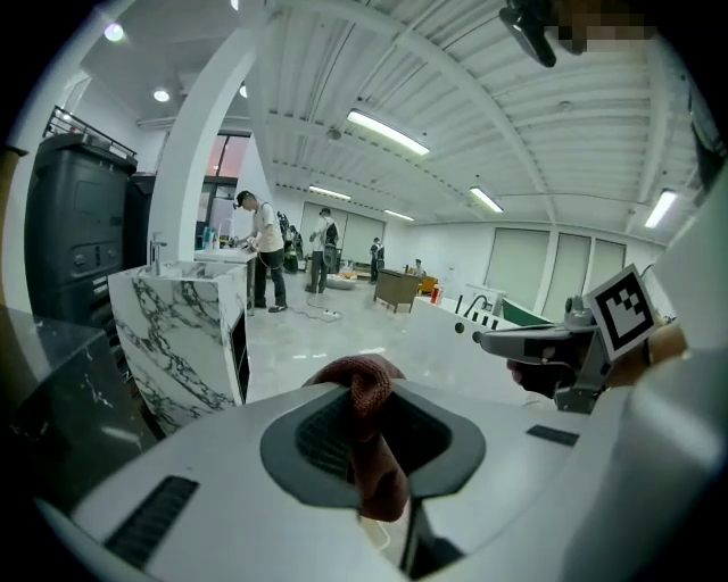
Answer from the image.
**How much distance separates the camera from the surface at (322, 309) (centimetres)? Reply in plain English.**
Measured from the camera, the surface at (322, 309) is 267.9 cm away.

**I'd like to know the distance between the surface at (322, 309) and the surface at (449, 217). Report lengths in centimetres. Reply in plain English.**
Taking depth into account, the surface at (322, 309) and the surface at (449, 217) are 520.4 cm apart.

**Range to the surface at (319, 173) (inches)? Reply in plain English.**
The depth of the surface at (319, 173) is 150.9 in.

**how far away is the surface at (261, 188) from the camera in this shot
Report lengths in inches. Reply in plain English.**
The range from the camera to the surface at (261, 188) is 174.3 in.

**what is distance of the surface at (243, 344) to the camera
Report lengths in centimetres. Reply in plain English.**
In camera coordinates, the surface at (243, 344) has a depth of 76.1 cm.

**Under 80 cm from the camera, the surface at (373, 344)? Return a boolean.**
False

